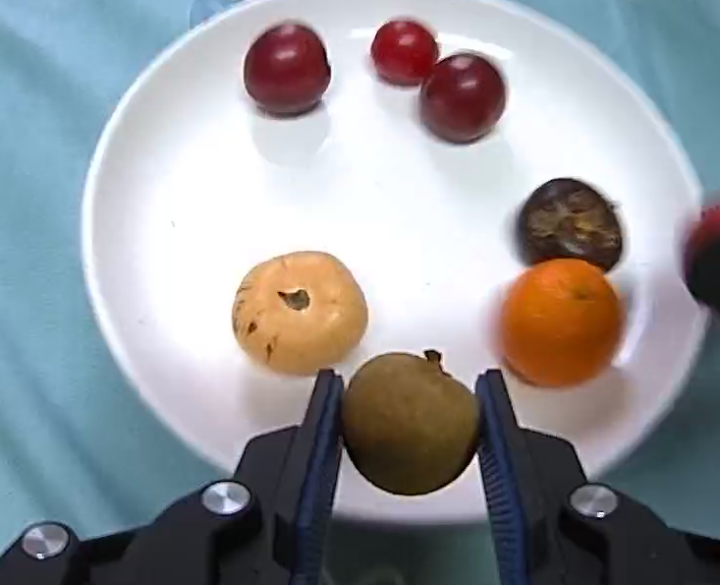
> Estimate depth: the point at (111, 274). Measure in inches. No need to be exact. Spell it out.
Eight inches.
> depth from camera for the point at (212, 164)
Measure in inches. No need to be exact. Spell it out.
Ten inches.
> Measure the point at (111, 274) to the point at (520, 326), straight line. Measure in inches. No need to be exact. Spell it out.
Six inches.
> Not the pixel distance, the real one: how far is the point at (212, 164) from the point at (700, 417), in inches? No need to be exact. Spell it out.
Nine inches.
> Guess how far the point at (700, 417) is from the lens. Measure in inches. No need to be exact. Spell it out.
Nine inches.
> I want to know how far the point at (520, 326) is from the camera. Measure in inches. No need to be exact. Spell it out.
Eight inches.
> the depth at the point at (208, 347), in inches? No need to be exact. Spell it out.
Nine inches.
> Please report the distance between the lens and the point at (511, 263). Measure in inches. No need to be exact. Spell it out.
Ten inches.
